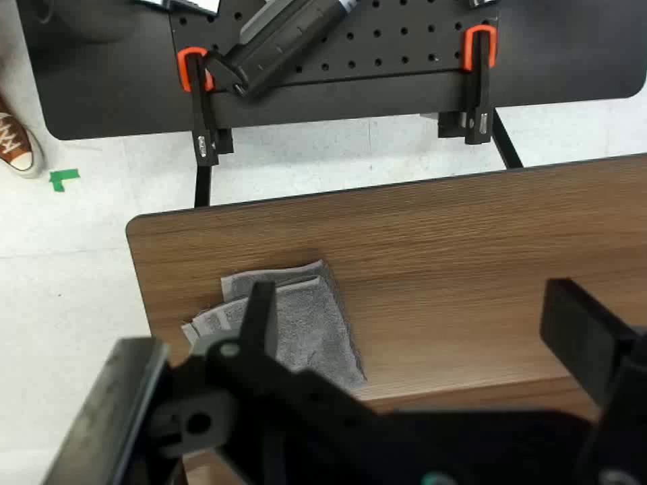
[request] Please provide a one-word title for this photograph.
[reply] Workspace
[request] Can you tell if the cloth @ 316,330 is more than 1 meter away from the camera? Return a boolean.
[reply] False
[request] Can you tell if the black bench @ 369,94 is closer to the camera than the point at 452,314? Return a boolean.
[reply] True
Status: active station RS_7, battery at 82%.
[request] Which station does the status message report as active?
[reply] Station RS_7
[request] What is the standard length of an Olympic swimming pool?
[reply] An Olympic swimming pool is 50 metres long.
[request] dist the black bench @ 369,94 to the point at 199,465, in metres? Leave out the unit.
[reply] 0.526
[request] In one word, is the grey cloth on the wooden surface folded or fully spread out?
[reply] Folded
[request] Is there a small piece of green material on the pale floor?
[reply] Yes, a small green piece is visible on the floor near the left edge.
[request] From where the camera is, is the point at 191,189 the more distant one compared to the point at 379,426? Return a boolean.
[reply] True
